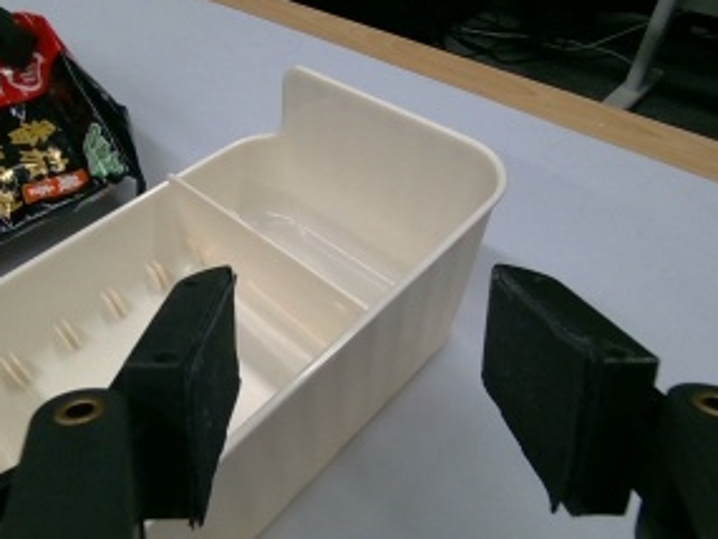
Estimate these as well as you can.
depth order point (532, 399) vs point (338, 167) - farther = Point (338, 167).
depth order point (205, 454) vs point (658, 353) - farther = Point (658, 353).
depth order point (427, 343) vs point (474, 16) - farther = Point (474, 16).
